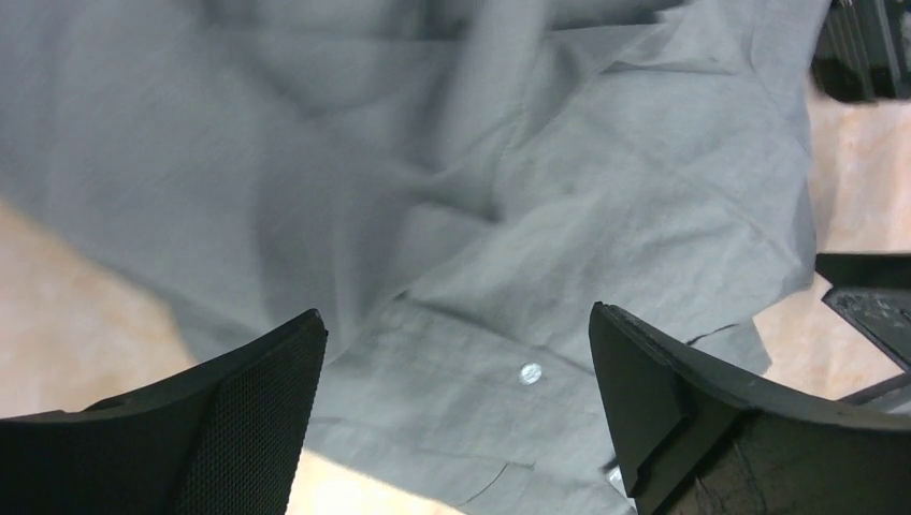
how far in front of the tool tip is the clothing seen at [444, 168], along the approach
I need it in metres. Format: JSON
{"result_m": 0.098}
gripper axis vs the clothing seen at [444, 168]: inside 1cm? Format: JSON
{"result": false}
